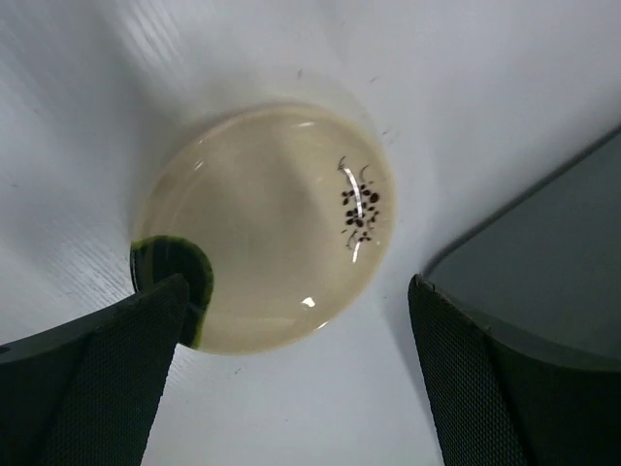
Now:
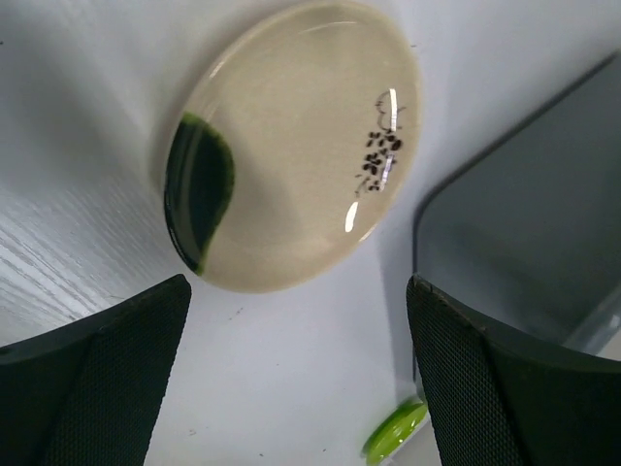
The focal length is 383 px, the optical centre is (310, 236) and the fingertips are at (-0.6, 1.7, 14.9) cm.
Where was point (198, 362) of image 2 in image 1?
[204, 420]
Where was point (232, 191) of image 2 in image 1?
[213, 275]
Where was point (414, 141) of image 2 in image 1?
[391, 191]
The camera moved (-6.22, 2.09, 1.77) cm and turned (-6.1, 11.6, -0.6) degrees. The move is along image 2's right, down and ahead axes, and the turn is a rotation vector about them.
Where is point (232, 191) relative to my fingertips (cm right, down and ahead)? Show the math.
Match in image 1: (213, 275)
Lens distortion: small
With the camera's turn undone = (213, 275) rotated by (6.1, -11.6, 0.6) degrees = (125, 234)
Shift in x = 125 − 232 = -107 px
Pixels from centre = 125 − 310 = -185 px
Depth = (focal length × move right − pixels from centre × move ahead) / shift = (383 × (-6.22) − (-185) × 1.77) / (-107) = (-2382.26 − (-327.45)) / (-107) = -2054.81 / (-107) = 19.2 cm
Right of the camera = (x − centre x) × depth / focal length = (232 − 310) × 19.2 / 383 = -3.9 cm
Down from the camera = (y − centre y) × depth / focal length = (191 − 236) × 19.2 / 383 = -2.3 cm
From the fingertips = (right, down, depth) − fingertips = (-3.9, -2.3, 19.2) − (-0.6, 1.7, 14.9) = (-3.3, -4.0, 4.3) cm
Between the fingers? no
